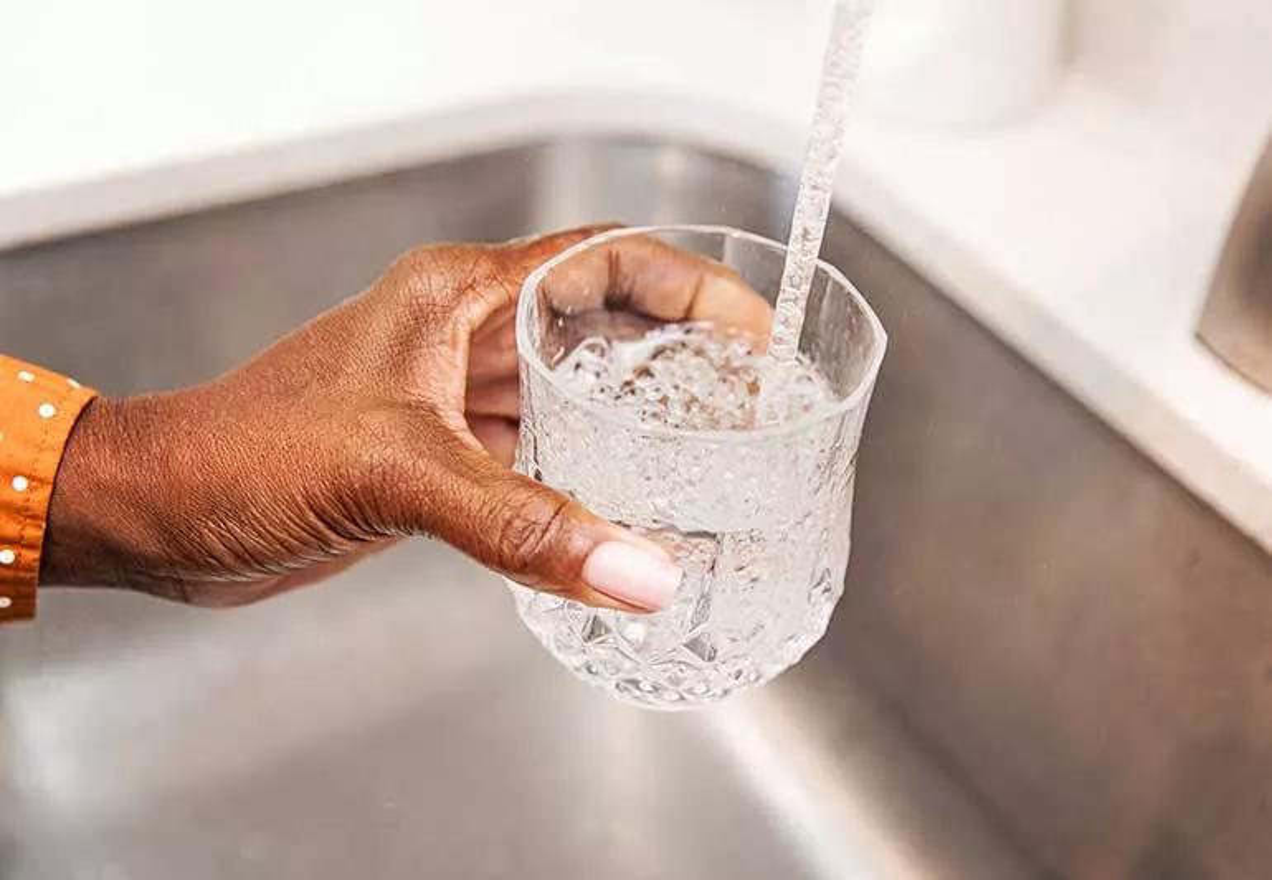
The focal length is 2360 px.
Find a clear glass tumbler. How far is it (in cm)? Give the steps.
Position in the image: (699, 484)
Edge pixels: (692, 227), (706, 702)
Apparent size = √((706 - 692)² + (702 - 227)²) = 475 px
Actual size ≈ 10.5 cm
Depth = focal length · actual size / apparent size = 2360 · 10.5 / 475 = 52.2 cm
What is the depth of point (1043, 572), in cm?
64.8
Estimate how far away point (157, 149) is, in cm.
68.6
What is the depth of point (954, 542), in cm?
67.7
